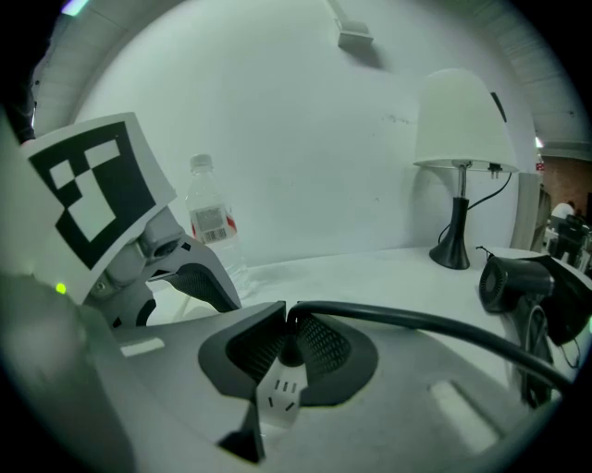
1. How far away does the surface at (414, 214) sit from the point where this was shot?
The distance between the lens and the surface at (414, 214) is 28 cm.
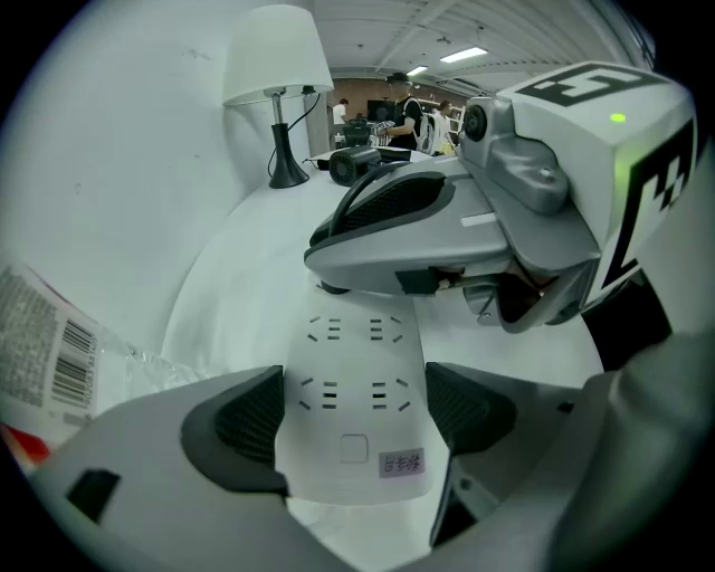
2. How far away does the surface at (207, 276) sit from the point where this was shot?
The distance between the lens and the surface at (207, 276) is 17 cm.
